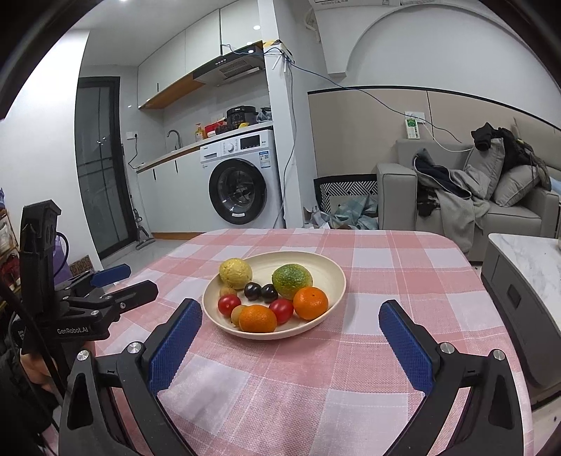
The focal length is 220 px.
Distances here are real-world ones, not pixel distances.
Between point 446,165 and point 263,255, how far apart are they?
1.584 meters

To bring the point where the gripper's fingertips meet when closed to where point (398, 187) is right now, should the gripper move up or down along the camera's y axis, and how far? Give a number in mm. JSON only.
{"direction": "up", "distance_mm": 308}

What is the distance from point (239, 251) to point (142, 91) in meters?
2.620

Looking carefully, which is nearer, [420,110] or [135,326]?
[135,326]

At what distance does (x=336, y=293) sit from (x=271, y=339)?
0.354 feet

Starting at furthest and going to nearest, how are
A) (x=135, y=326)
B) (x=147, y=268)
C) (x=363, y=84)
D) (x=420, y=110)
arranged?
(x=363, y=84)
(x=420, y=110)
(x=147, y=268)
(x=135, y=326)

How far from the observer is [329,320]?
241mm

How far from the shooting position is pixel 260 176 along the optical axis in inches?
52.73

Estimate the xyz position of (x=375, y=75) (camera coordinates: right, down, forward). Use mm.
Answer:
(704, -1391, 1273)

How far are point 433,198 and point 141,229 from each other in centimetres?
268.9

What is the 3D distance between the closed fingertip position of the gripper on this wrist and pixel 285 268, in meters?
0.141

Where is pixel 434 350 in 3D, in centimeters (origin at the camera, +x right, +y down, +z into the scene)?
(5.4, 4.1, 6.0)

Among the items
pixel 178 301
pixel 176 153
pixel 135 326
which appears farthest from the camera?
pixel 176 153

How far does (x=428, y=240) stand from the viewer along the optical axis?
15.45 inches

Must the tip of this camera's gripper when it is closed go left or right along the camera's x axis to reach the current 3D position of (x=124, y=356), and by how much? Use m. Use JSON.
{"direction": "left", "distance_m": 0.062}

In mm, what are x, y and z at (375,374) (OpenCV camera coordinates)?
(78, 121, 161)

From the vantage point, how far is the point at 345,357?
7.35 inches

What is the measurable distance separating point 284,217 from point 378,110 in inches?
45.90

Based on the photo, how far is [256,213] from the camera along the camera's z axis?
1.434 m

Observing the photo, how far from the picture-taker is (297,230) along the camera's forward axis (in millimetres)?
542

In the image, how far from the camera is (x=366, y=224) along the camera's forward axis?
1542mm

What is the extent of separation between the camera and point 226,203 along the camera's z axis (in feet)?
5.017

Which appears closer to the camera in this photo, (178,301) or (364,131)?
(178,301)

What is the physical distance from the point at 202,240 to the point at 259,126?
104.4cm

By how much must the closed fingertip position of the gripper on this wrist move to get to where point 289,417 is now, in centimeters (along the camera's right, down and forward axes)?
(-0.2, 10.6, 0.4)

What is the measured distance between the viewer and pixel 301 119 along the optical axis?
1.377 m

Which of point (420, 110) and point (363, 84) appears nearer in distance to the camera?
point (420, 110)
